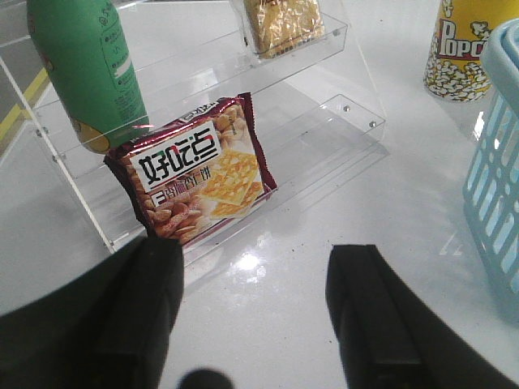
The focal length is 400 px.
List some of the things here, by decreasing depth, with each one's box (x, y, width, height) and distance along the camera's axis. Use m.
clear acrylic display rack: [0, 0, 384, 263], 0.555 m
yellow popcorn can: [424, 0, 95, 101], 0.534 m
clear snack package: [231, 0, 93, 59], 0.431 m
light blue plastic basket: [463, 19, 56, 304], 0.364 m
red snack bag: [105, 93, 172, 152], 0.353 m
green chip can: [27, 0, 121, 153], 0.288 m

